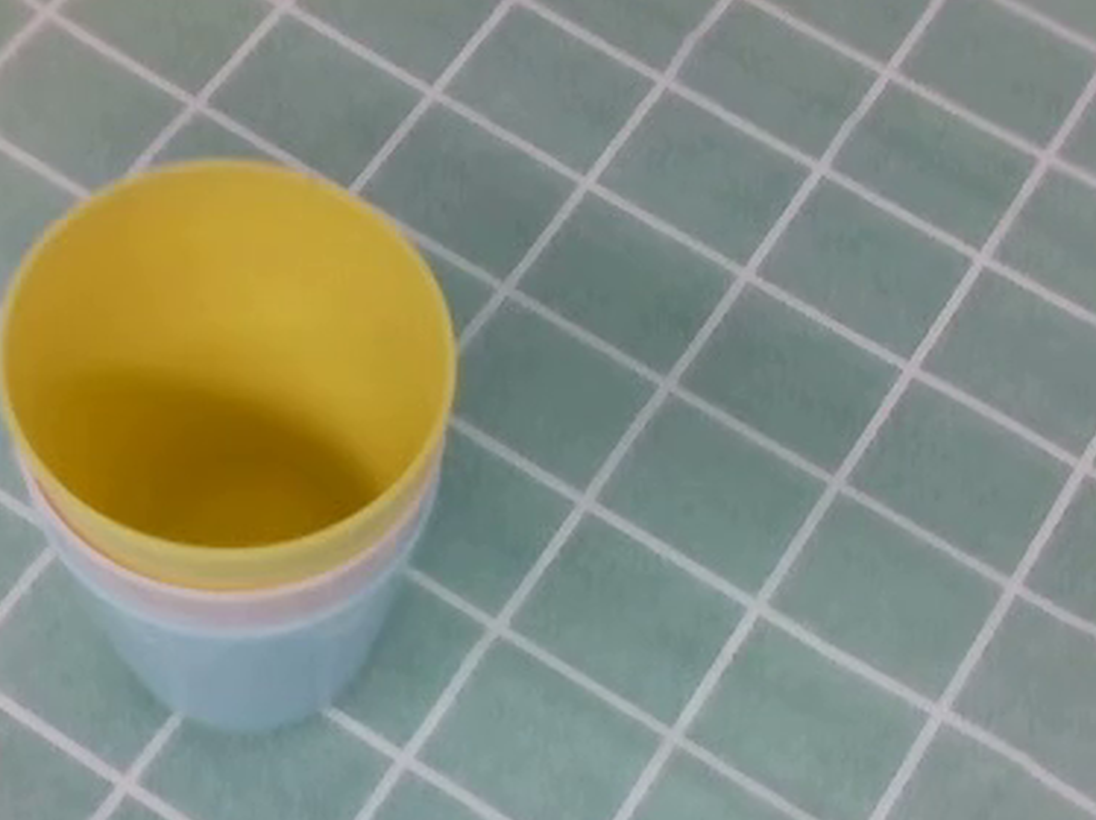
**Is the yellow cup small enough across to fit a 6 cm opening? Reply YES or NO.**
NO

